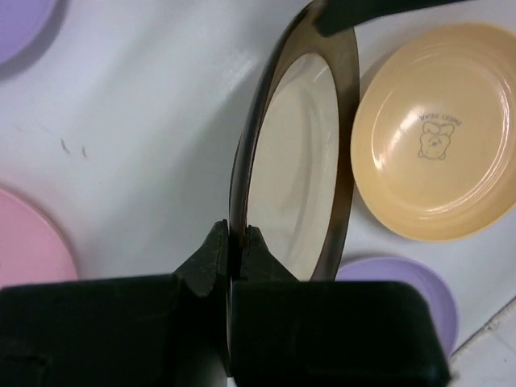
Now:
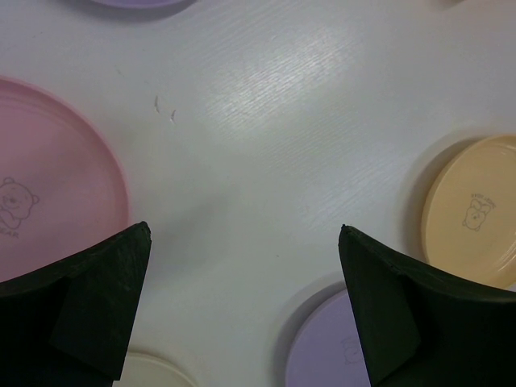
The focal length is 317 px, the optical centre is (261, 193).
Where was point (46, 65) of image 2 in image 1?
out of view
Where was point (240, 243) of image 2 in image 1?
hidden
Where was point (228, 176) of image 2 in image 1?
[158, 193]
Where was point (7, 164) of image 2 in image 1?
out of view
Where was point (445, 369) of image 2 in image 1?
on the gripper
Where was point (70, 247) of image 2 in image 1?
hidden
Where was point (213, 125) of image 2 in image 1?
[124, 149]
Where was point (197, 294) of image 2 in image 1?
hidden
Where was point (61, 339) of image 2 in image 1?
on the gripper
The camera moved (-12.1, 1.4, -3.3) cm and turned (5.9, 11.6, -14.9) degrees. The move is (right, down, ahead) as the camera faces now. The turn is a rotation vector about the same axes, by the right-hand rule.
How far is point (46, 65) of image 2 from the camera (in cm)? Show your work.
In image 1: out of view, so can't triangulate
Estimated depth ~ 24.9 cm
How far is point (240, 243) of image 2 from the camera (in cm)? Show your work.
In image 1: hidden, so can't triangulate
Estimated depth ~ 31.8 cm
